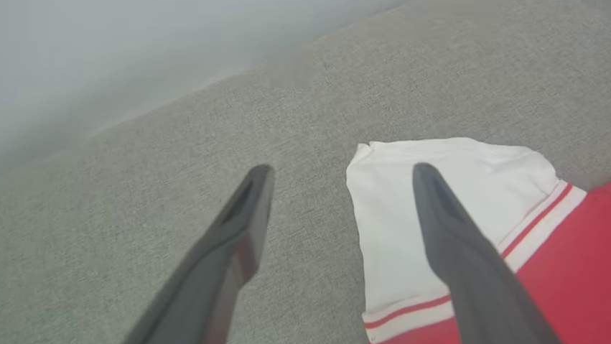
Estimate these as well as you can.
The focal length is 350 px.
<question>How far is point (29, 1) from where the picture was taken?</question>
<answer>35.9cm</answer>
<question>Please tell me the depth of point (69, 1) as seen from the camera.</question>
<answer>37.1cm</answer>
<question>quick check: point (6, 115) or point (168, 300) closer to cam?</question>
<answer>point (168, 300)</answer>
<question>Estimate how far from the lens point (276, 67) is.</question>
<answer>33.4cm</answer>
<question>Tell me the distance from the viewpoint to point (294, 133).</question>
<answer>29.3cm</answer>
